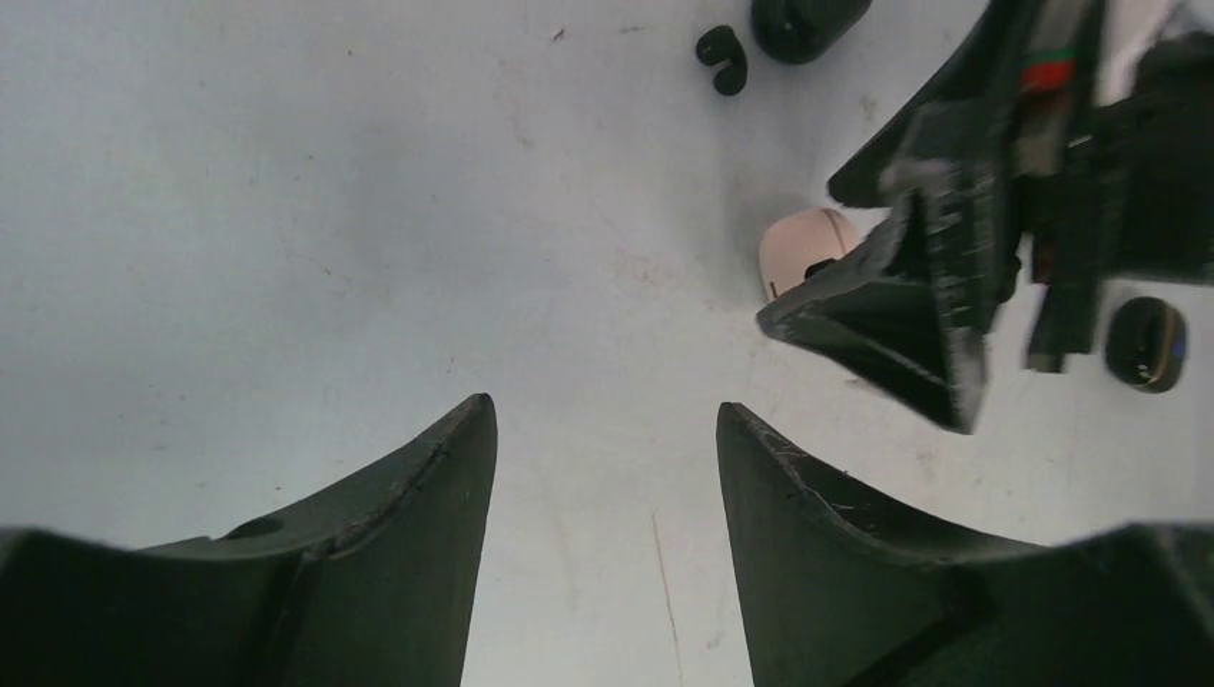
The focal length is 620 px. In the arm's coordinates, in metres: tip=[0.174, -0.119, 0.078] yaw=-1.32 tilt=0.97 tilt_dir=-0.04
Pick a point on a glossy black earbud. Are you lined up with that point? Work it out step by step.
Glossy black earbud: at (1148, 329)
Where the gripper would land, going straight down: (521, 400)
Offset right in the picture: about 0.356 m
Offset up in the picture: about 0.029 m
Picture right, in the arm's axes = (cos(yaw), sin(yaw)) = (cos(-1.32), sin(-1.32)) = (0.248, -0.969)
Picture up, in the arm's axes = (-sin(yaw), cos(yaw)) = (0.969, 0.248)
Move = offset right * picture right + offset up * picture up = 0.356 * (0.248, -0.969) + 0.029 * (0.969, 0.248) = (0.116, -0.338) m
New position = tip + move = (0.174, -0.119) + (0.116, -0.338) = (0.290, -0.457) m
Distance to move = sqrt(0.116^2 + (-0.338)^2) = 0.357 m
Lined up (within 0.02 m)? 0.357 >= 0.02, so no
